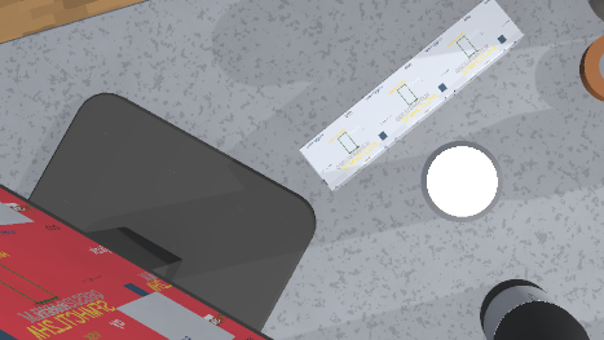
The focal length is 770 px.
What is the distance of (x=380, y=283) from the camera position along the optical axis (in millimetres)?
626

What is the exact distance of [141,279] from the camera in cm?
50.0

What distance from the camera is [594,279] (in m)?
0.599

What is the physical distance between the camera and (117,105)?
0.652 metres

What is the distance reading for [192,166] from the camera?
642mm

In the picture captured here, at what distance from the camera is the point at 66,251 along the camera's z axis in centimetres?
48.0

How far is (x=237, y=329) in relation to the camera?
50.0 cm

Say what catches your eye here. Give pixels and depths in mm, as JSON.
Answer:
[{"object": "monitor", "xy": [64, 317], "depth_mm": 384}]
